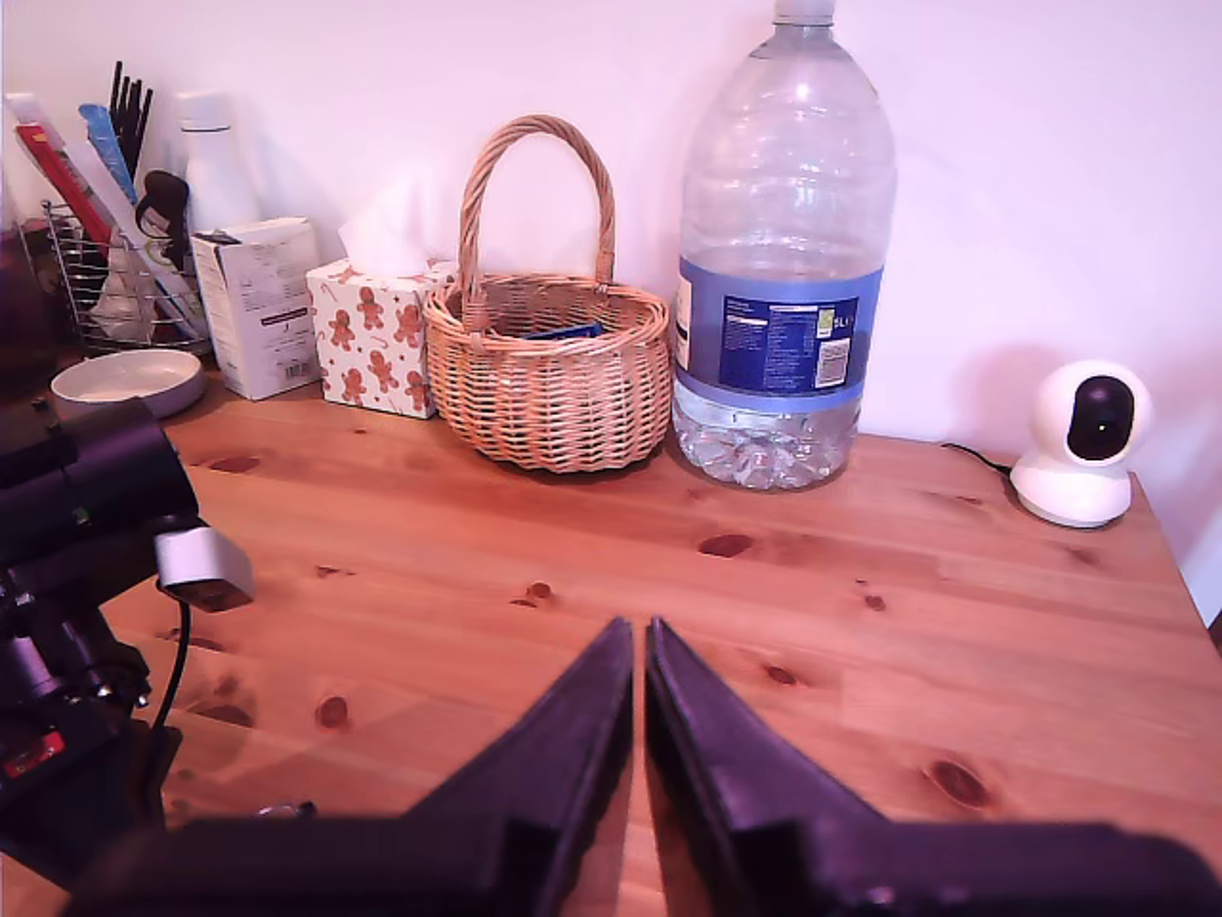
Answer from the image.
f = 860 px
Which is farther out, the gingerbread tissue box or the wicker basket?
Options: the gingerbread tissue box | the wicker basket
the gingerbread tissue box
How wide is the wicker basket from the gripper's point of view?
Options: 18 centimeters | 6 centimeters | 10 centimeters | 4 centimeters
18 centimeters
The wicker basket — how long is it?
Options: 43 centimeters | 27 centimeters
27 centimeters
